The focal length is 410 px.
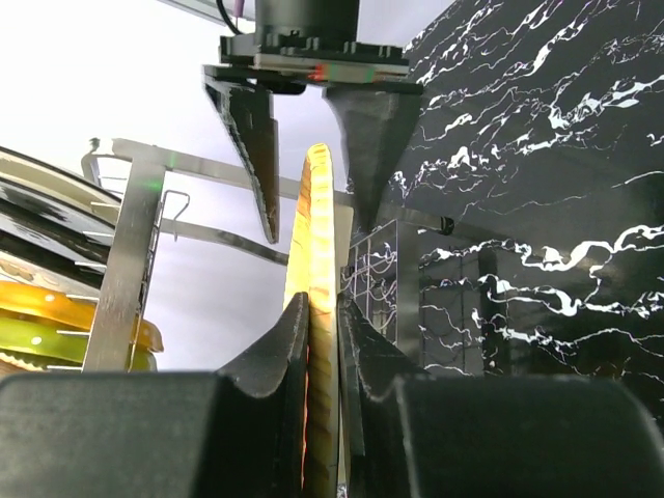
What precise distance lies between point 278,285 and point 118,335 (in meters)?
0.45

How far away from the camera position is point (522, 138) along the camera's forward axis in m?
0.43

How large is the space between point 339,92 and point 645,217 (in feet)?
0.82

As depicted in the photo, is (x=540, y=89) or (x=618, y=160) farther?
(x=540, y=89)

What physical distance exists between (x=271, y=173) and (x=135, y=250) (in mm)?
215

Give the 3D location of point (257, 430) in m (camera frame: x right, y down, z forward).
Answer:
(-0.009, 0.021, 0.048)

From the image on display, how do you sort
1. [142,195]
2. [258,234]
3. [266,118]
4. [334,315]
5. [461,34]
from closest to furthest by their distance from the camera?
[334,315] < [266,118] < [142,195] < [461,34] < [258,234]

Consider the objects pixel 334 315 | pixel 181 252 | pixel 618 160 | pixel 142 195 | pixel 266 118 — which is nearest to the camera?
pixel 334 315

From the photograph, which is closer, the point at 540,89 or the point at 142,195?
the point at 142,195

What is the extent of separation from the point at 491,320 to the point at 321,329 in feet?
1.14

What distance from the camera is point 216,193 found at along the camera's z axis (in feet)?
2.43

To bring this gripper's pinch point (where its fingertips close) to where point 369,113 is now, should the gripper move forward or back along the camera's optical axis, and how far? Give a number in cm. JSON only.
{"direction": "forward", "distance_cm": 6.8}

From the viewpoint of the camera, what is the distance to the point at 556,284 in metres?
0.36

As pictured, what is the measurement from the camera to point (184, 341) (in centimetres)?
71.0

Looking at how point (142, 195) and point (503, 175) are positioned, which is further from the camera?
point (503, 175)

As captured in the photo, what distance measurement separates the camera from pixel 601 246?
0.33 meters

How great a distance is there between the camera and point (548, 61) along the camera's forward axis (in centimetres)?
41.4

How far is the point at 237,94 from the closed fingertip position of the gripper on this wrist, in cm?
10.8

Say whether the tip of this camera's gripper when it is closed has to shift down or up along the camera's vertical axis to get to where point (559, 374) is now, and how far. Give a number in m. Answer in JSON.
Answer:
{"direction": "down", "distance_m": 0.084}

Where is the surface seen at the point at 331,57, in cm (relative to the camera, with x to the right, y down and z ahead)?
(-0.1, -9.4, 19.4)

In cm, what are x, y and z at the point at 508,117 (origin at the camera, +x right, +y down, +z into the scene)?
(19.8, -15.2, 45.3)

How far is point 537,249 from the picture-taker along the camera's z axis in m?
0.39

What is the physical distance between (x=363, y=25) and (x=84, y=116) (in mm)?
509

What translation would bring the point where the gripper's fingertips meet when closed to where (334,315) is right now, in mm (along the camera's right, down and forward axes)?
(2, 0, -23)

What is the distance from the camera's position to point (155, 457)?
0.03 m

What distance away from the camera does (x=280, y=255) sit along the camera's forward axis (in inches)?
27.03

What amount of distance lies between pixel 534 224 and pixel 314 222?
320 millimetres
